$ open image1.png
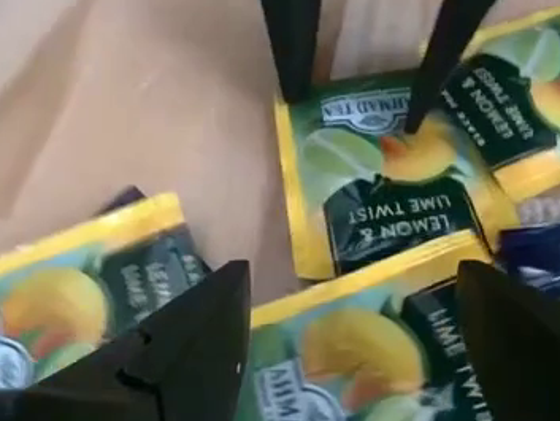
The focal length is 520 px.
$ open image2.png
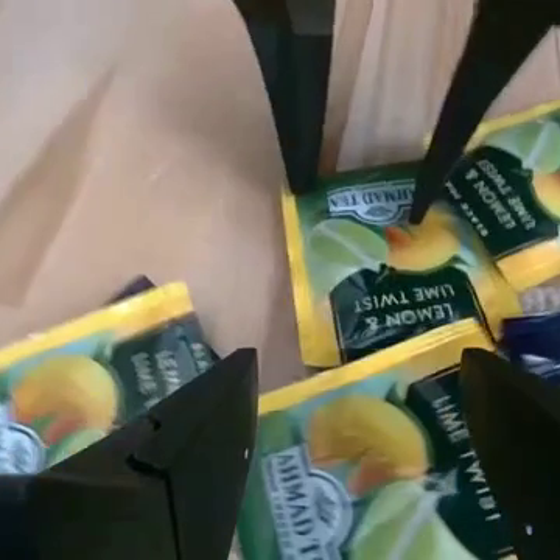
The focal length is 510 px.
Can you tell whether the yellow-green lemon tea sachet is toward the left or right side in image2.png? Right.
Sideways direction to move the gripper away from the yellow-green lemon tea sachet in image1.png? Left.
